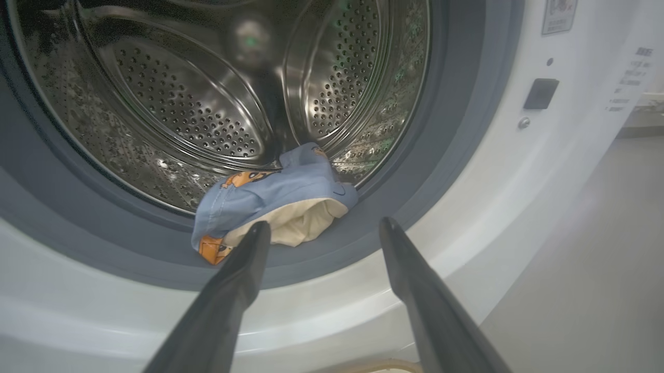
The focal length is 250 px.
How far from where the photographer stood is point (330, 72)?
0.459m

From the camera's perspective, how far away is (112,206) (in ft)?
0.668

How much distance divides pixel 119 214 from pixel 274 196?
12.9 cm

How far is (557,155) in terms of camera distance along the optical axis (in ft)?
0.661

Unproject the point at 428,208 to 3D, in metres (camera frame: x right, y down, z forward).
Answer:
(0.085, 0.008, 0.225)

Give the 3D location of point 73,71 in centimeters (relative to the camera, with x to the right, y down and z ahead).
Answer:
(-34.7, -17.5, 32.4)

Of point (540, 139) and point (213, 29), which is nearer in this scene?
point (540, 139)

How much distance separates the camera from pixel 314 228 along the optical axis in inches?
9.50

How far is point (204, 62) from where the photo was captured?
0.406 m

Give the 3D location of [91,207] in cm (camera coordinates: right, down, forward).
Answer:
(-17.9, 0.6, 18.4)

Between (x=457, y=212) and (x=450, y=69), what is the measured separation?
0.414 feet

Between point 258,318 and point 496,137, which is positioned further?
point 258,318

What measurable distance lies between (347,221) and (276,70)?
0.335 m

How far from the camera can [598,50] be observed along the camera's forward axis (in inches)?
6.24

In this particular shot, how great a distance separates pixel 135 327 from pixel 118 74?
1.223 feet

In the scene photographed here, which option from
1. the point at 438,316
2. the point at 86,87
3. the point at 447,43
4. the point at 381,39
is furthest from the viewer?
the point at 381,39

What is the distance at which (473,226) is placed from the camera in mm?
246

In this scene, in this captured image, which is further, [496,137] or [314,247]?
[314,247]

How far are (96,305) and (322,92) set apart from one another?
0.436m

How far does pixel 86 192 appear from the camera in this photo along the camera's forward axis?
188 mm

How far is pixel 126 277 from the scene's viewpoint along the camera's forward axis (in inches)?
7.67

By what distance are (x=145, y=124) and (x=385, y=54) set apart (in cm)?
42.2

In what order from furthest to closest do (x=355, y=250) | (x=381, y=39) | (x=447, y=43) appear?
(x=381, y=39) > (x=355, y=250) > (x=447, y=43)
